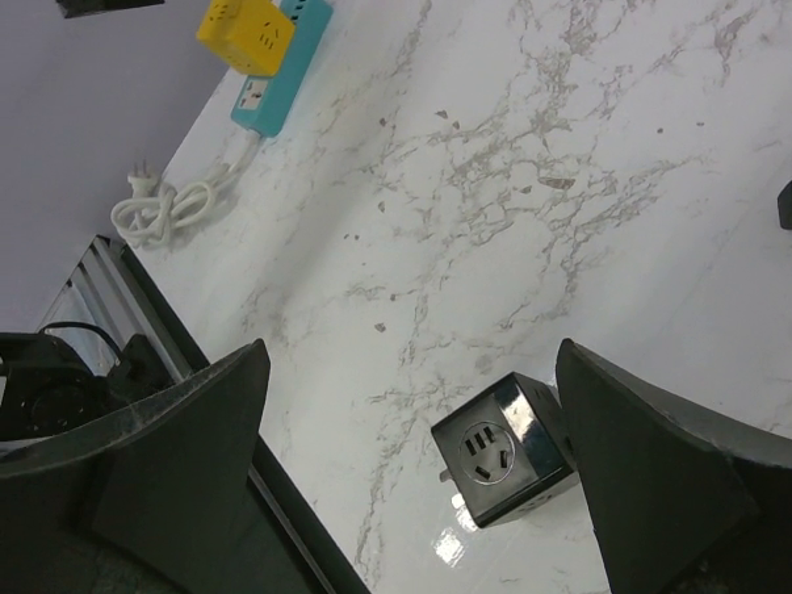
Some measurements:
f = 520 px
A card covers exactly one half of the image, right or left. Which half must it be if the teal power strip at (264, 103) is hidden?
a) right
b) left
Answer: b)
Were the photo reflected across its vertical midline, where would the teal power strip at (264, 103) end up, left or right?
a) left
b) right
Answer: b)
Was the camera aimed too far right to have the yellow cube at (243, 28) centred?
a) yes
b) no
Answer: a)
